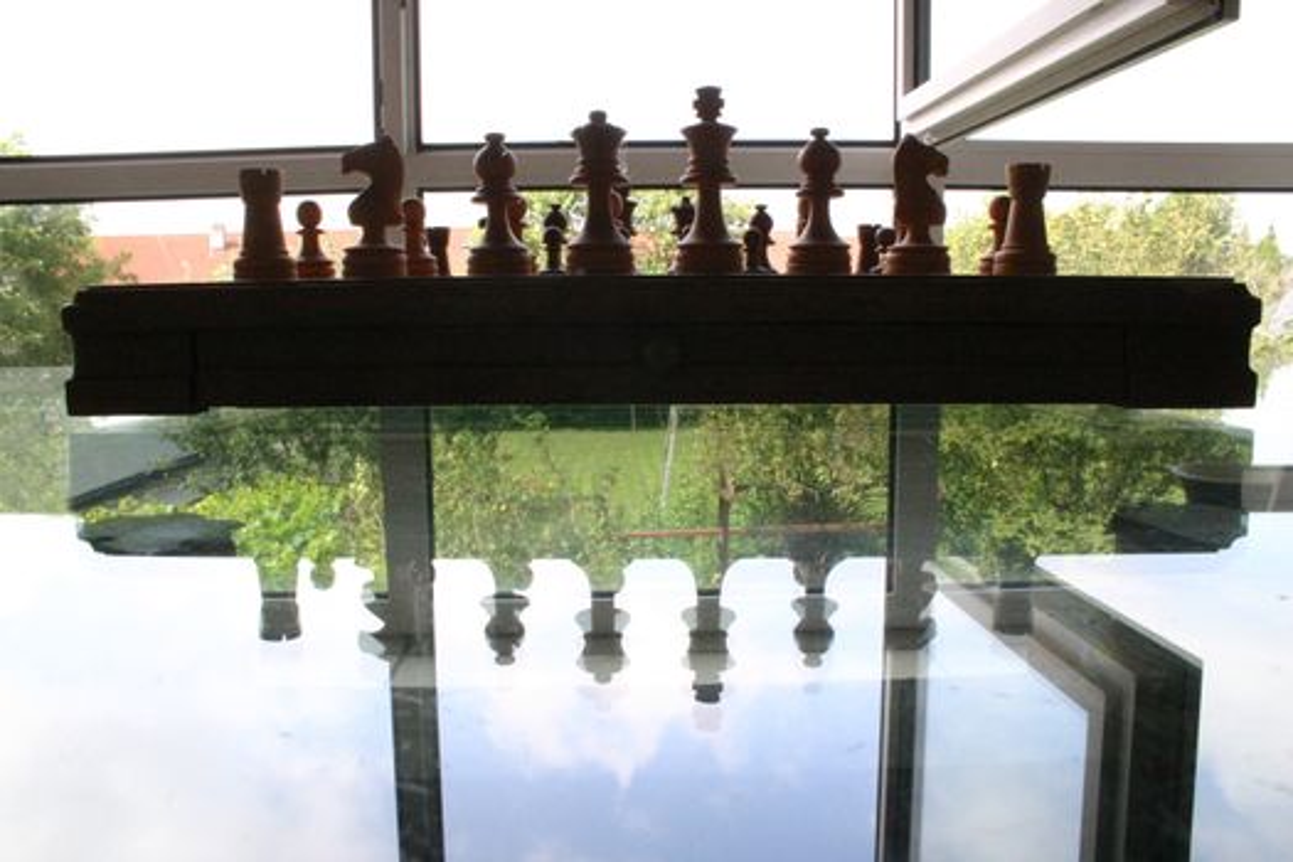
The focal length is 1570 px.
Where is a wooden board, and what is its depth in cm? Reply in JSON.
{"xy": [656, 346], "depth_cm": 65.1}
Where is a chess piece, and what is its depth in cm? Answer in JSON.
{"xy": [708, 188], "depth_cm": 69.6}
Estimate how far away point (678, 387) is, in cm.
65.5
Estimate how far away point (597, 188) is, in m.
0.69
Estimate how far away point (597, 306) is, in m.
0.65
